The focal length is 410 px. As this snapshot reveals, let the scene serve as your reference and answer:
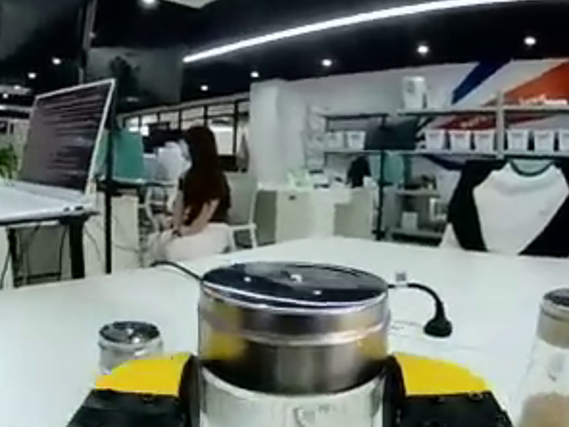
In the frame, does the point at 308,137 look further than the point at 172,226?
Yes

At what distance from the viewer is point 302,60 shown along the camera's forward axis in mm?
5470

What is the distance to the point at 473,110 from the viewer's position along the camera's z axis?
177.87 inches

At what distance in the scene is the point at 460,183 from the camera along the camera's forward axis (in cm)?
116.9

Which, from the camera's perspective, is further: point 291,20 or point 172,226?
point 291,20

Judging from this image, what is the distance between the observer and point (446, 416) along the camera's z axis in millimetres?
75

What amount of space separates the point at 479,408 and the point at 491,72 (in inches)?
216.53

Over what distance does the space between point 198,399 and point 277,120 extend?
5.59 metres

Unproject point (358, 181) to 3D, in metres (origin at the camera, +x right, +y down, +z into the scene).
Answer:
(1.004, -0.425, 5.447)

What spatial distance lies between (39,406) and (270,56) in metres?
5.67

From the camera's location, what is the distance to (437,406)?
0.08 m

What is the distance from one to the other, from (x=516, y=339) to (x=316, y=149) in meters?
5.44

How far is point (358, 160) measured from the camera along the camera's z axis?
544.8cm

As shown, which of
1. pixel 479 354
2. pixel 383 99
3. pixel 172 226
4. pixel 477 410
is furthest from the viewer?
pixel 383 99

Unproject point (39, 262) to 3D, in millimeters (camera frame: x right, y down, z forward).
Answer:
(-1340, 297, 1931)

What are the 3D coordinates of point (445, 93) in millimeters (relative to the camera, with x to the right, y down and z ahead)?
(2141, -1571, 4940)

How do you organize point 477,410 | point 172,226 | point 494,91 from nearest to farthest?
1. point 477,410
2. point 172,226
3. point 494,91

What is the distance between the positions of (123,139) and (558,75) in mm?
4817

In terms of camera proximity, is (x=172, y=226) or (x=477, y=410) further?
(x=172, y=226)

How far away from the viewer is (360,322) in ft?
0.32

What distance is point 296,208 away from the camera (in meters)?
3.49

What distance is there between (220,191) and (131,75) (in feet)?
2.80

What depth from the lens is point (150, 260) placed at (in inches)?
85.00
